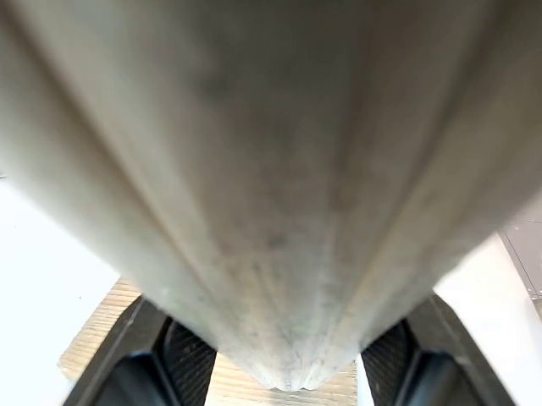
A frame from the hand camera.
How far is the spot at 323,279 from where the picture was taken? Estimated at 2 inches.
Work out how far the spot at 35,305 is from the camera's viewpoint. About 11 inches from the camera.
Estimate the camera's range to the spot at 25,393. That's 8 inches.
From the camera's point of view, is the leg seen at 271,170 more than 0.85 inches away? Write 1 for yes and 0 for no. 1
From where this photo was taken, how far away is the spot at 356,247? About 2 inches.
